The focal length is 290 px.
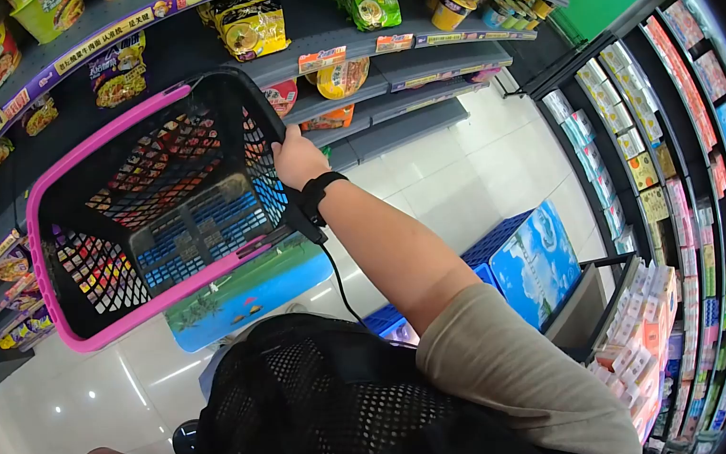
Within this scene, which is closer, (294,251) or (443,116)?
(294,251)

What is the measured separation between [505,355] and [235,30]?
2.301ft

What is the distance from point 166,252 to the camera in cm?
74.5

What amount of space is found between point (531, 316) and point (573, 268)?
489mm

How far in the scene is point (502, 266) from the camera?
122.6 centimetres

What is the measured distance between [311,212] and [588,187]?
9.543 ft

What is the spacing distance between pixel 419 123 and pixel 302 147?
137.0 centimetres

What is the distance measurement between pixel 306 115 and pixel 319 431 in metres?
0.86

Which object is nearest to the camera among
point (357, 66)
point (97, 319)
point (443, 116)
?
point (97, 319)

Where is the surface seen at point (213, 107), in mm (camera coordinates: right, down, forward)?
(-316, -264, 536)

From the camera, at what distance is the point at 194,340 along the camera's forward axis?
0.77m

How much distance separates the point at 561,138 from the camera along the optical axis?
221.3 cm

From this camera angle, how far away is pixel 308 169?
0.41 metres

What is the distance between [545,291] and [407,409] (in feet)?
4.83

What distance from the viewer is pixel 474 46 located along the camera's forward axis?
1.11m

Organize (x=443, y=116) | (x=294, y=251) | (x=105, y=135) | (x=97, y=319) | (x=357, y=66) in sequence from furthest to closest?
1. (x=443, y=116)
2. (x=294, y=251)
3. (x=357, y=66)
4. (x=97, y=319)
5. (x=105, y=135)

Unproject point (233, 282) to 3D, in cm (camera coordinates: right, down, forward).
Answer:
(-40.4, 17.6, 84.3)

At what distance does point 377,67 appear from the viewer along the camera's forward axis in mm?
928

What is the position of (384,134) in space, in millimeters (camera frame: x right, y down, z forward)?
(122, -496, 1522)

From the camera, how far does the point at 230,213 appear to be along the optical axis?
83.2 cm

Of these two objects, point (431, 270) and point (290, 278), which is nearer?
point (431, 270)

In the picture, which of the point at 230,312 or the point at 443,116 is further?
the point at 443,116

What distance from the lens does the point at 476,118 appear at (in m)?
1.90
